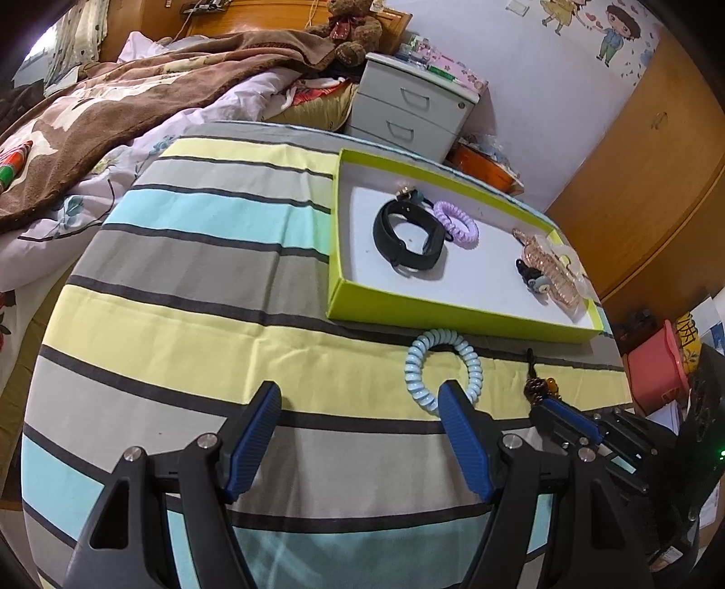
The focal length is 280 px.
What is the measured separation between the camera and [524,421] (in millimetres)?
159

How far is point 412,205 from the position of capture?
8.42 inches

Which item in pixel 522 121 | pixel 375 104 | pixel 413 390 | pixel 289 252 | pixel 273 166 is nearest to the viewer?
pixel 413 390

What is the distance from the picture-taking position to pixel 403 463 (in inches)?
4.93

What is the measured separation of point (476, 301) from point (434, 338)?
0.207 feet

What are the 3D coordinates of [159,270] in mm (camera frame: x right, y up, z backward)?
(-122, 25, -137)

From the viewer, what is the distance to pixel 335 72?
0.750 m

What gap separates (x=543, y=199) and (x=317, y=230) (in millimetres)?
1486

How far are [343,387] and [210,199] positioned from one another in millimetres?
168

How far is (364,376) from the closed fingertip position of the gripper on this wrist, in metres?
0.014

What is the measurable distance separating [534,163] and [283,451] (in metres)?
1.524

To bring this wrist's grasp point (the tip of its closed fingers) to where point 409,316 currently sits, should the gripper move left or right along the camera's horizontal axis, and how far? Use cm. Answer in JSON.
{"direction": "right", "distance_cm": 2.9}

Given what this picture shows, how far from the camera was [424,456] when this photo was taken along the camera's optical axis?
0.427ft

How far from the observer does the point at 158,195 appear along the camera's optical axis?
16.7 cm

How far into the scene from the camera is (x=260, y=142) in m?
0.241

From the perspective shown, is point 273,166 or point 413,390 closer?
point 413,390

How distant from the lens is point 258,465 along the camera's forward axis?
0.082 m

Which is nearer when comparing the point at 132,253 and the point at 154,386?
the point at 154,386

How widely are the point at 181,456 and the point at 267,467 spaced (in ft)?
0.169

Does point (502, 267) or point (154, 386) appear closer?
point (154, 386)

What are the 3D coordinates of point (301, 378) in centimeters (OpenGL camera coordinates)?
(-2.8, -3.3, -13.4)

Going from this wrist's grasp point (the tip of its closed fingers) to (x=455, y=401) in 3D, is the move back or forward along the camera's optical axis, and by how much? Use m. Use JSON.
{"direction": "back", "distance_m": 0.031}

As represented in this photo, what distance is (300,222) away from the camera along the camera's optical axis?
0.190 m

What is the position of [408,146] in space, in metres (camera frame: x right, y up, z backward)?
(0.179, 0.594, -0.862)

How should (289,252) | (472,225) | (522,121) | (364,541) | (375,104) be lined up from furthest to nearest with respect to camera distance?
1. (522,121)
2. (375,104)
3. (472,225)
4. (289,252)
5. (364,541)

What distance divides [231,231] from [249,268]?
0.036 m

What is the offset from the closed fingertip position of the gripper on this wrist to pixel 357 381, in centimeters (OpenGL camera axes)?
(0.0, -0.2, -1.1)
